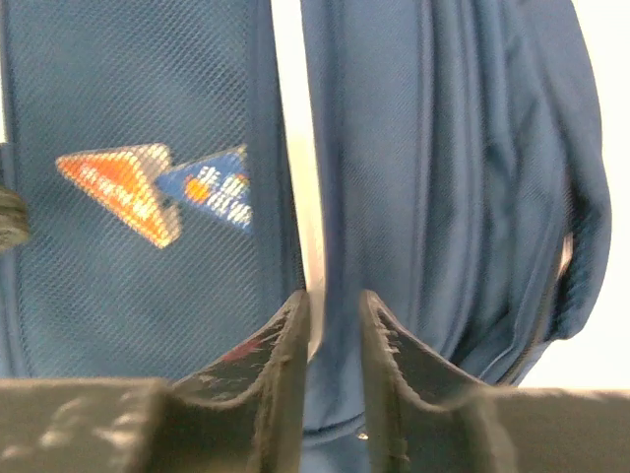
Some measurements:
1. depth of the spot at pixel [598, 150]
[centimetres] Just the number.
16.0
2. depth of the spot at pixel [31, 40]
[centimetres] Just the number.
18.4
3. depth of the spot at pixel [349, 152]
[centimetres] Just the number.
16.0
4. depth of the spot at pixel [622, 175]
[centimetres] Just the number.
20.3
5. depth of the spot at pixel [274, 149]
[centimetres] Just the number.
16.1
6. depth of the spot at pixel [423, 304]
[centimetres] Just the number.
16.7
